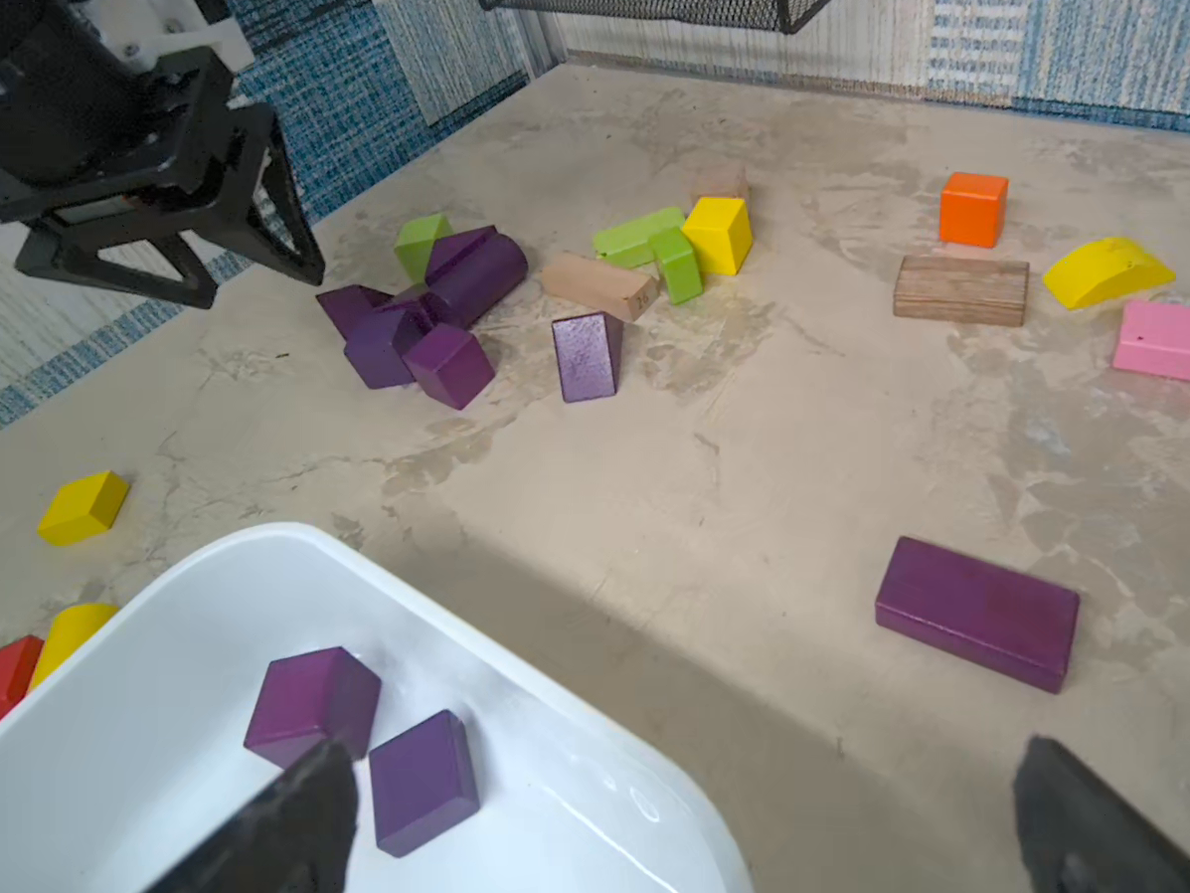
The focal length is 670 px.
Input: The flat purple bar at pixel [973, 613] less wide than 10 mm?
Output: No.
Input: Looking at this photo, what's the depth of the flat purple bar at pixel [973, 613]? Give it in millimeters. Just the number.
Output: 223
